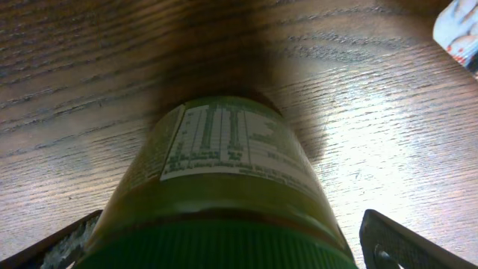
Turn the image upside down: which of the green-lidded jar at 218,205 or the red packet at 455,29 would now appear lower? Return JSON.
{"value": "the red packet"}
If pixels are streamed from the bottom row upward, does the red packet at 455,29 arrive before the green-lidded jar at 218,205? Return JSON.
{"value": "no"}
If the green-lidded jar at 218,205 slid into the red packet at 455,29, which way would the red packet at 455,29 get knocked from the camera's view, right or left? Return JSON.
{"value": "right"}
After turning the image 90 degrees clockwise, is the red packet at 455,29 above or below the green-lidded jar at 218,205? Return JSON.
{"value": "below"}
